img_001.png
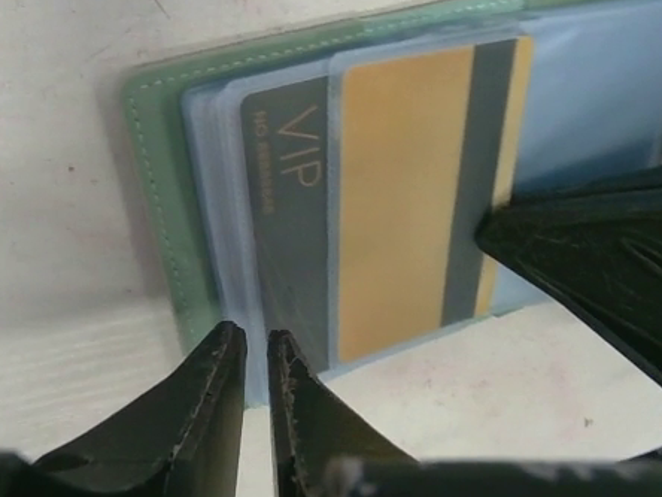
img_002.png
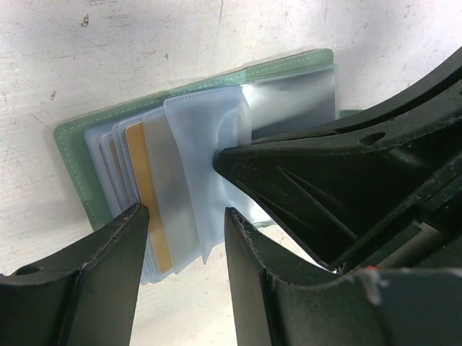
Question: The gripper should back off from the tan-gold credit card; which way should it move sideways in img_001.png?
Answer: Left

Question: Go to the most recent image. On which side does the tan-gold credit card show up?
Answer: Left

